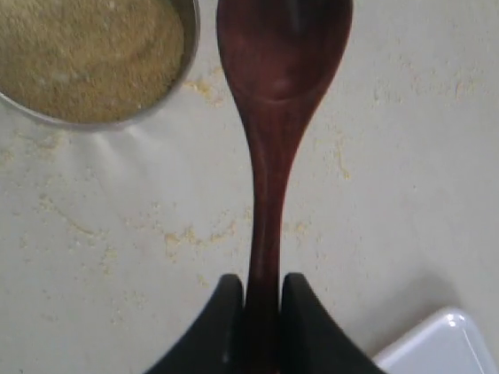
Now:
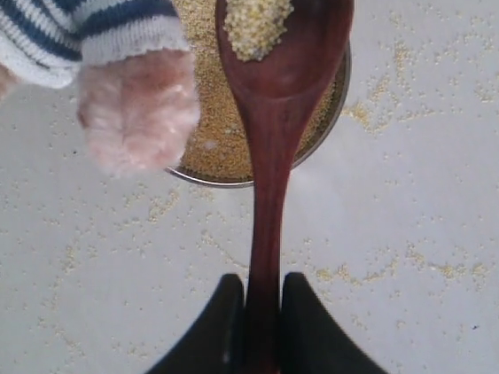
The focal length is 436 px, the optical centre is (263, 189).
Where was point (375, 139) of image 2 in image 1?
[217, 115]
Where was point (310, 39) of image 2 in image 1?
moved
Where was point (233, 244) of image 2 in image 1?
[77, 208]
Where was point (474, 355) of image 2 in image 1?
hidden
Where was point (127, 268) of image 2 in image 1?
out of view
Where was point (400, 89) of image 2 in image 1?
hidden
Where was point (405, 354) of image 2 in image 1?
hidden
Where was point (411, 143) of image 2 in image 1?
hidden
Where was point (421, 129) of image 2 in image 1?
hidden
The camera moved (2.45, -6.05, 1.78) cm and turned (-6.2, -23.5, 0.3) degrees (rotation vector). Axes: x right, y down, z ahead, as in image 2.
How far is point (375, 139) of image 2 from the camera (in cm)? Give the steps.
In image 1: (217, 115)
Lens distortion: small
Corrected for the turn = (217, 115) rotated by (6.2, 23.5, -0.3) degrees = (401, 60)
Shift in y = 60 − 139 = -79 px
Pixels from centre = 60 − 189 = -129 px
Depth = (focal length × move down − pixels from centre × move ahead) / shift = (436 × (-6.05) − (-129) × 1.78) / (-79) = (-2637.8 − (-229.62)) / (-79) = -2408.18 / (-79) = 30.5 cm
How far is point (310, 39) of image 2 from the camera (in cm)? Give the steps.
In image 1: it moved, so can't triangulate
Depth ≈ 10.9 cm
